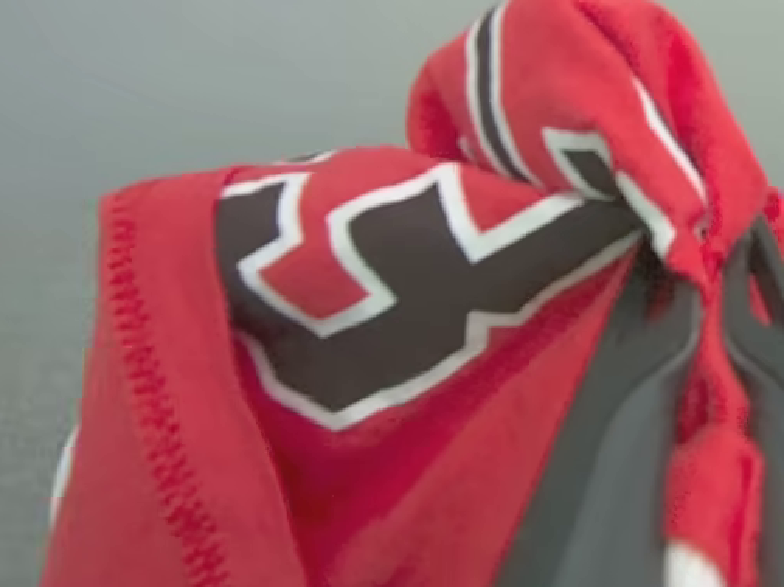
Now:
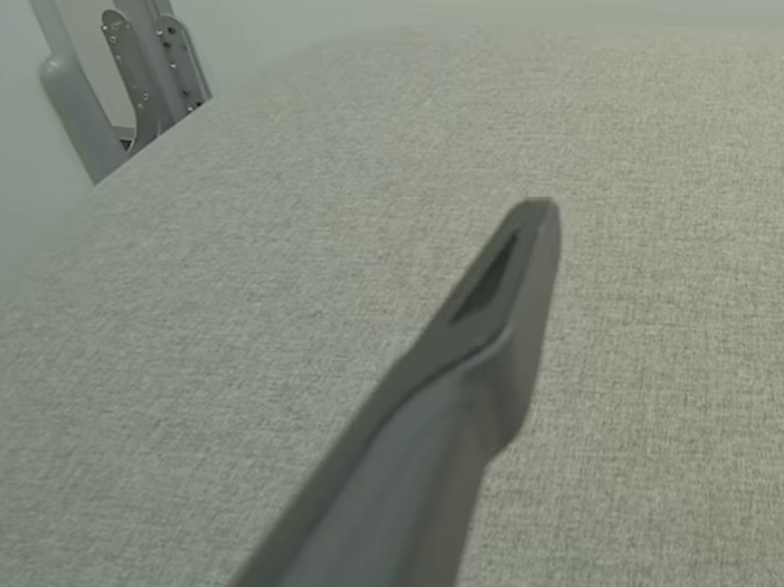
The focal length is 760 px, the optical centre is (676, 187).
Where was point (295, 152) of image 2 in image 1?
out of view
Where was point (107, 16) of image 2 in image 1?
out of view
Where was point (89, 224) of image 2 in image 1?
out of view
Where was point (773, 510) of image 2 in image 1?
out of view
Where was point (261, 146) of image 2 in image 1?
out of view
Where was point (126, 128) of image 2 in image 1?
out of view
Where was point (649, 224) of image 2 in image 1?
out of view
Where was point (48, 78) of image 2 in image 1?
out of view
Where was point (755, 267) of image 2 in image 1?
out of view
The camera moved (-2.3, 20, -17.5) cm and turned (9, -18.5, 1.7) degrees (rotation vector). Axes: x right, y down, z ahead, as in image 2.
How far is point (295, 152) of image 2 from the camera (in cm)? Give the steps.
Match in image 1: out of view, so can't triangulate
Depth ≈ 35.9 cm
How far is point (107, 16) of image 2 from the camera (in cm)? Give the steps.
Match in image 1: out of view, so can't triangulate
Depth ≈ 82.1 cm
